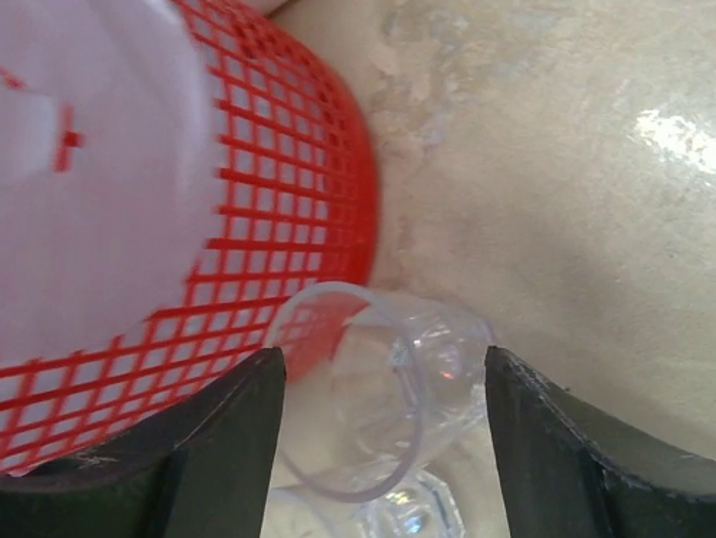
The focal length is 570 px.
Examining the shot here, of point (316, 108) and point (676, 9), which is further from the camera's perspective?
point (316, 108)

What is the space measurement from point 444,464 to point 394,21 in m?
0.184

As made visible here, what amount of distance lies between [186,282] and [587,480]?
120 mm

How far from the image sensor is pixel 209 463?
3.53 inches

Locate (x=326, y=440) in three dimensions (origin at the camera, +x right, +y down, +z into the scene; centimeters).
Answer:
(-1.4, 7.9, 26.2)

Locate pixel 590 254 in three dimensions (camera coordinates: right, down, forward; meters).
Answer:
(0.078, -0.005, 0.188)

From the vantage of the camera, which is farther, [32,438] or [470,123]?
[470,123]

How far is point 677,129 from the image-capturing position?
0.172m

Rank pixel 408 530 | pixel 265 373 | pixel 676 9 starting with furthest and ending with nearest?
pixel 408 530 > pixel 676 9 > pixel 265 373

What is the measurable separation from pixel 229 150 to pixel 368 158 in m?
0.085

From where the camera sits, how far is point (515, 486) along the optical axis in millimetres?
111

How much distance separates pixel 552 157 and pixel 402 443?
128 millimetres

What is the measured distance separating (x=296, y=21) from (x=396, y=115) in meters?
0.081

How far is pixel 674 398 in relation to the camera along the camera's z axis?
0.558 feet

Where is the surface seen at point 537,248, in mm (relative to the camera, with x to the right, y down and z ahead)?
(64, -7, 200)

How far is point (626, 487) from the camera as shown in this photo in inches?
2.31

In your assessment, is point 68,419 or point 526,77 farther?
point 526,77

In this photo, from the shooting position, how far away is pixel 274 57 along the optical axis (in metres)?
0.203

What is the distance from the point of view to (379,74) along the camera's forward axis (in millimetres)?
248

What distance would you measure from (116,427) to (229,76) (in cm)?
10.9

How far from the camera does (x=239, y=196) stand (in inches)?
6.71

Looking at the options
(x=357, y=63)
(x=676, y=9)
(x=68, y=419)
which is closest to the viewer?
(x=68, y=419)

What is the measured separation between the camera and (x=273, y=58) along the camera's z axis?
0.661 ft
